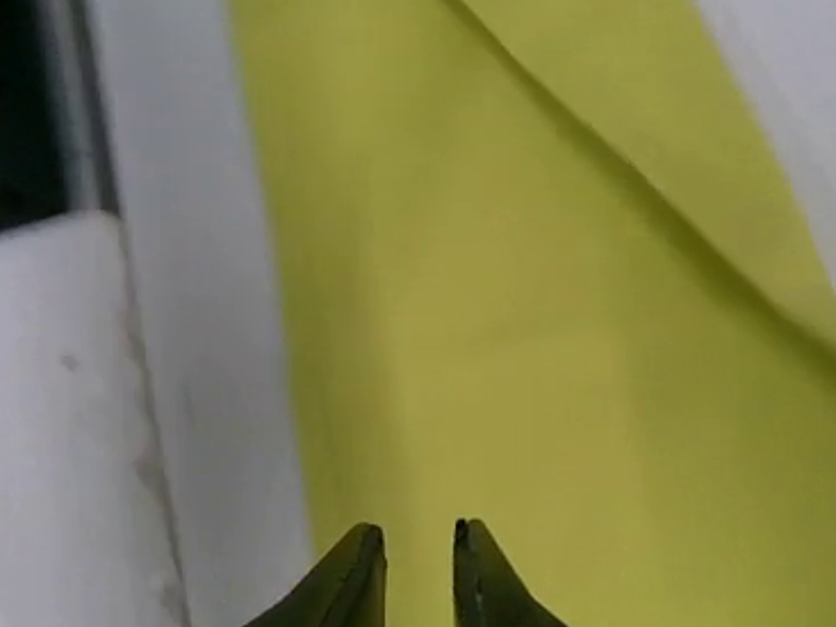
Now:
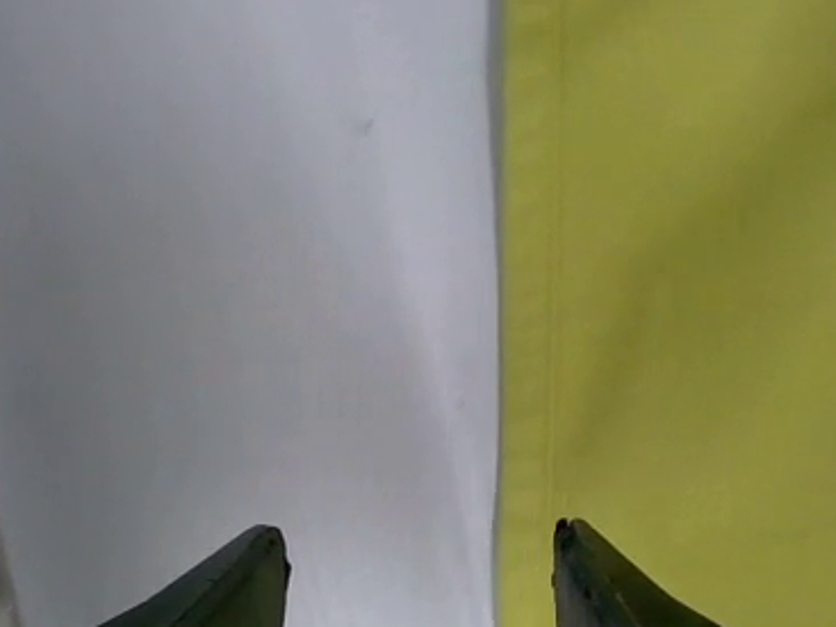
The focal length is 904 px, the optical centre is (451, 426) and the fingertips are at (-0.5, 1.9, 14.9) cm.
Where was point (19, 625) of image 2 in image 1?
[147, 377]
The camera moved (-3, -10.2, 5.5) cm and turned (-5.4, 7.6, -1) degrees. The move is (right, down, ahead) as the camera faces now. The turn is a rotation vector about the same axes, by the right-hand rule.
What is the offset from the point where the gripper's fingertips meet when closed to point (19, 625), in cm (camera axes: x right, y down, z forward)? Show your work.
Match in image 1: (147, 377)
Lens distortion: small
With the camera's turn undone = (147, 377) rotated by (5.4, -7.6, 1) degrees = (4, 279)
Parallax in y = 279 - 625 = -346 px
Pixels from centre = 279 - 426 = -147 px
Depth = (focal length · move down - pixels from centre · move ahead) / parallax = (904 · (-10.2) - (-147) · 5.5) / (-346) = (-9220.8 - (-808.5)) / (-346) = -8412.3 / (-346) = 24.3 cm
Right of the camera = (x - centre x) · depth / focal length = (19 - 451) · 24.3 / 904 = -11.6 cm
Down from the camera = (y - centre y) · depth / focal length = (625 - 426) · 24.3 / 904 = 5.3 cm
From the fingertips = (right, down, depth) - fingertips = (-11.6, 5.3, 24.3) - (-0.5, 1.9, 14.9) = (-11.1, 3.4, 9.4) cm
Is that point where the fingertips would close? no
